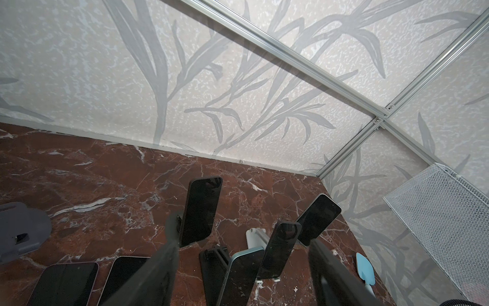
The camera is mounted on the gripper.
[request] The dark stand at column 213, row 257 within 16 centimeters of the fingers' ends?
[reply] No
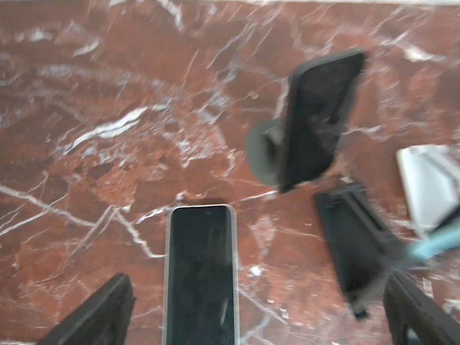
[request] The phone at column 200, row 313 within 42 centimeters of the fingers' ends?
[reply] Yes
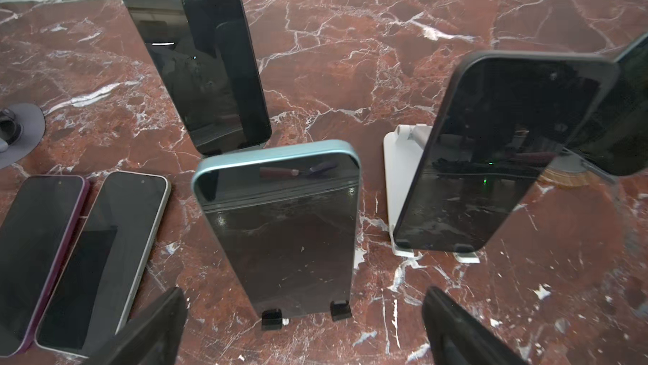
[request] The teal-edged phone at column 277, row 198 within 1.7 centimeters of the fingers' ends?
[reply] No
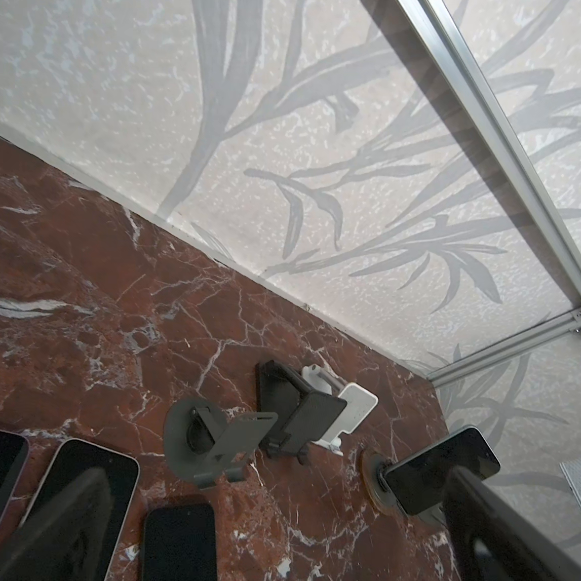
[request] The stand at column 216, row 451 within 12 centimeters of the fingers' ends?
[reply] No
